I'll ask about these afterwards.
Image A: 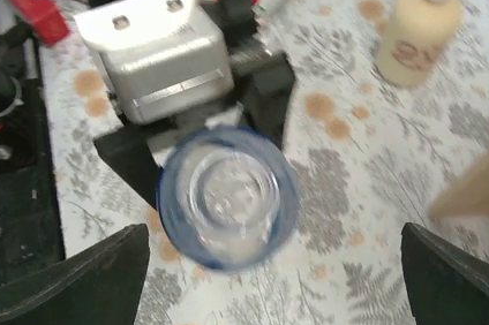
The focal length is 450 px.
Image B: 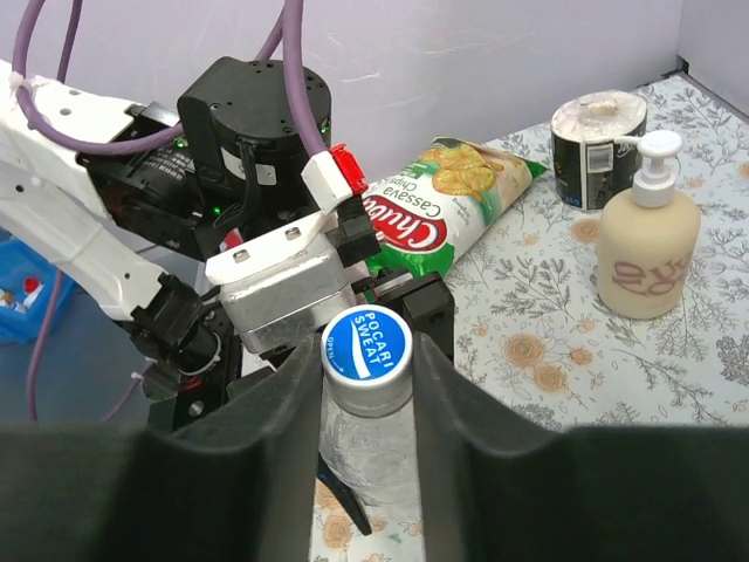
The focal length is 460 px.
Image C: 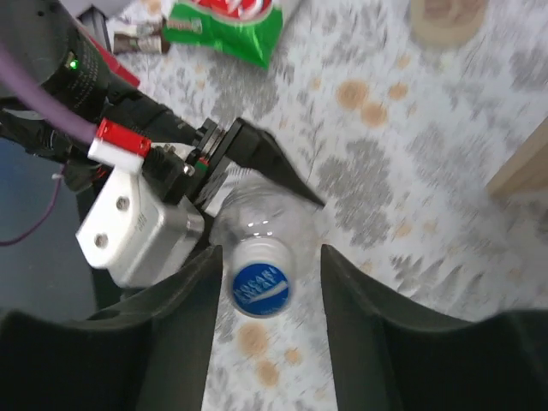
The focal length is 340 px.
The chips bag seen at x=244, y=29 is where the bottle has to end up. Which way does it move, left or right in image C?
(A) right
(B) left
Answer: B
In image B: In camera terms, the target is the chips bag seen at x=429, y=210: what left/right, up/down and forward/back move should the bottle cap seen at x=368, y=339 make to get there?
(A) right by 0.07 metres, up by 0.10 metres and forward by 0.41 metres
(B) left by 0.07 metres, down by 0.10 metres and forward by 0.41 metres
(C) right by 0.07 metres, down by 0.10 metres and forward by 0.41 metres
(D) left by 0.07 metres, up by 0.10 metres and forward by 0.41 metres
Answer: A
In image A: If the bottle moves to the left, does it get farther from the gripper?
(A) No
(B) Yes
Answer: A
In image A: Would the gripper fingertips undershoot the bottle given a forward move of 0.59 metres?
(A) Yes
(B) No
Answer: B
